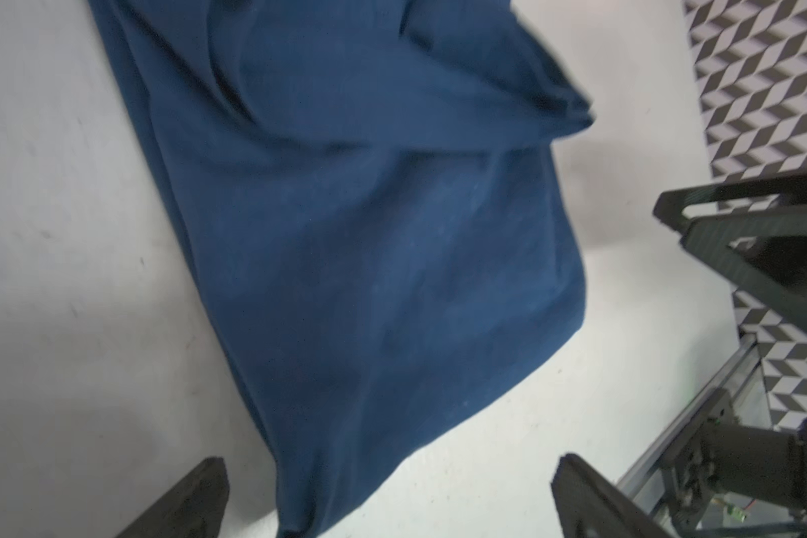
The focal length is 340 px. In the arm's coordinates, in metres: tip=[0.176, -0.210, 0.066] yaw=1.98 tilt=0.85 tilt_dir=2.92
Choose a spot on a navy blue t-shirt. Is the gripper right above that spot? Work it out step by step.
Navy blue t-shirt: pixel (358, 241)
Spot straight below the gripper: (312, 427)
Gap right in the image ≈ 0.016 m
Gap up in the image ≈ 0.067 m
Image right, in the arm's axes = (cos(yaw), sin(yaw)) = (cos(1.98), sin(1.98)) = (-0.398, 0.917)
Image up, in the arm's axes = (-sin(yaw), cos(yaw)) = (-0.917, -0.398)
Move = gap right × image right + gap up × image up = 0.016 × (-0.398, 0.917) + 0.067 × (-0.917, -0.398) = (-0.068, -0.012) m
Goal = tip + move = (0.176, -0.210) + (-0.068, -0.012) = (0.108, -0.222) m
Length of the move = √((-0.068)² + (-0.012)²) = 0.069 m
Lined up (within 0.02 m)? 0.069 ≥ 0.02, so no
